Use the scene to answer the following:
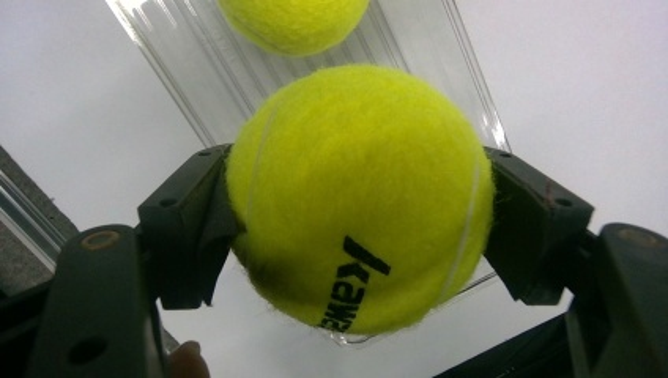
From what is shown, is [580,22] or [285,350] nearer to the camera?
[580,22]

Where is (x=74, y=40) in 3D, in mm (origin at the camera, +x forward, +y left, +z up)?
(173, 132, 76)

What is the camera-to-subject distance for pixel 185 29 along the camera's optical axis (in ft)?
0.575

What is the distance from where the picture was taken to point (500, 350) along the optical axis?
9.98 inches

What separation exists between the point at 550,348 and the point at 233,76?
29.3 cm

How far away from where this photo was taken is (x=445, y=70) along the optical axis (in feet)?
0.628

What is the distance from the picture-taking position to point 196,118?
189 mm

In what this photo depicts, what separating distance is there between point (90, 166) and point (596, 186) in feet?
1.012

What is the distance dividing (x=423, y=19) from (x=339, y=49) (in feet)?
0.156

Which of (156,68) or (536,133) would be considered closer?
(156,68)

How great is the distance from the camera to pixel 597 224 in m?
0.228

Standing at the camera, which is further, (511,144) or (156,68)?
(511,144)

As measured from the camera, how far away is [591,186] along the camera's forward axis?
219 mm

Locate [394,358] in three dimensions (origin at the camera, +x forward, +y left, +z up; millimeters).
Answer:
(248, -44, -123)

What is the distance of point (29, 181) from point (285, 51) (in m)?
0.170

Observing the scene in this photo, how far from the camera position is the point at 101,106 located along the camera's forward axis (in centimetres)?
18.3

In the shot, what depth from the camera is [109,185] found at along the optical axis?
19.5cm
